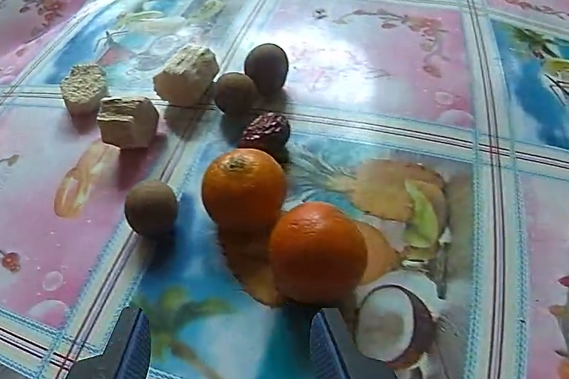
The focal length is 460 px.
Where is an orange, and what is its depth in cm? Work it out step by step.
Position in the image: (316, 247)
Edge pixels: (269, 254), (367, 254)
Span in pixels = 367 - 269 = 98 px
True span ≈ 3.3 cm
Distance = focal length * true span / span in pixels = 460 * 3.3 / 98 = 15.5 cm
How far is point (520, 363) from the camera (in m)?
0.130
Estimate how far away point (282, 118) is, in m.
0.202
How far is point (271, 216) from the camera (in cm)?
17.4
